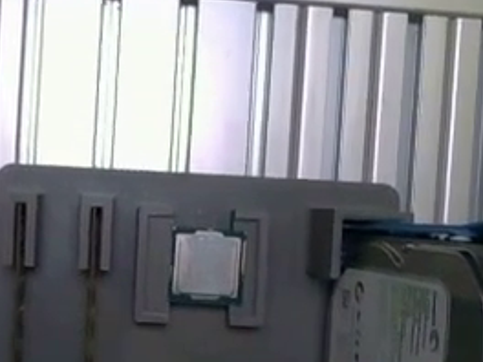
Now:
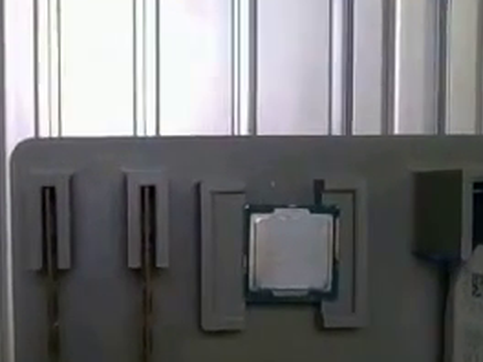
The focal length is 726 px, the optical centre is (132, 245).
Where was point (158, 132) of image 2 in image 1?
[111, 166]
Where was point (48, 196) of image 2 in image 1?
[20, 210]
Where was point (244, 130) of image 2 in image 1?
[180, 168]
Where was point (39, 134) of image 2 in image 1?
[18, 161]
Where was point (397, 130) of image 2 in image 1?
[300, 175]
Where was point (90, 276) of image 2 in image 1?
[51, 275]
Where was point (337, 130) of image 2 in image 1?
[253, 172]
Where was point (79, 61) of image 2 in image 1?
[53, 107]
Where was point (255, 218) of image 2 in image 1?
[180, 237]
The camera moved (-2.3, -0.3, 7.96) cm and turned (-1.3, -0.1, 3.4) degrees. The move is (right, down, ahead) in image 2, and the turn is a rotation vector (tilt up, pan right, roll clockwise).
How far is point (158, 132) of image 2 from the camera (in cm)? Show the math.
In image 1: (111, 166)
Lens distortion: small
Corrected for the turn = (111, 166) rotated by (1.3, 0.1, -3.4) degrees = (107, 151)
Parallax in x = 107 − 158 = -51 px
Pixels from centre = 107 − 132 = -25 px
Depth = (focal length × move right − pixels from centre × move ahead) / parallax = (726 × (-2.3) − (-25) × 7.96) / (-51) = (-1669.8 − (-199)) / (-51) = -1470.8 / (-51) = 28.8 cm
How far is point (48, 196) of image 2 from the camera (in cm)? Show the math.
In image 1: (20, 210)
Lens distortion: small
Corrected for the turn = (20, 210) rotated by (1.3, 0.1, -3.4) degrees = (19, 200)
Parallax in x = 19 − 48 = -29 px
Pixels from centre = 19 − 132 = -113 px
Depth = (focal length × move right − pixels from centre × move ahead) / parallax = (726 × (-2.3) − (-113) × 7.96) / (-29) = (-1669.8 − (-899.48)) / (-29) = -770.32 / (-29) = 26.6 cm
